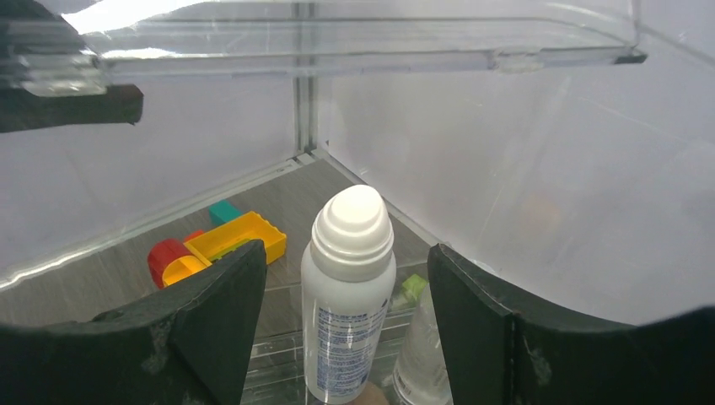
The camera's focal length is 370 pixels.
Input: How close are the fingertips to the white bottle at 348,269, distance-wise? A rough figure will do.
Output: 0.01 m.
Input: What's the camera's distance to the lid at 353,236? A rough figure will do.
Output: 0.14 m.
